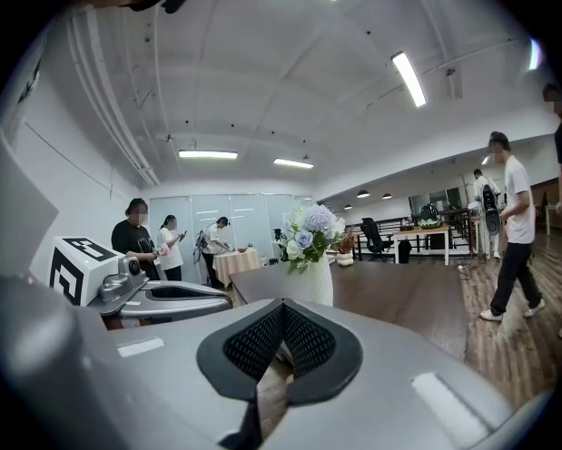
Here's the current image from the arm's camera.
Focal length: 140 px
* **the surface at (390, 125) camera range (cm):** 244
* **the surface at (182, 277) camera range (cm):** 281
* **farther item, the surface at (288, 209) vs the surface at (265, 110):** surface at (288, 209)
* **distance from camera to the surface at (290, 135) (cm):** 335
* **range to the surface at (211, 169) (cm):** 354
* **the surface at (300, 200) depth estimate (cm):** 485
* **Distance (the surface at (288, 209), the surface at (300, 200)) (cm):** 70
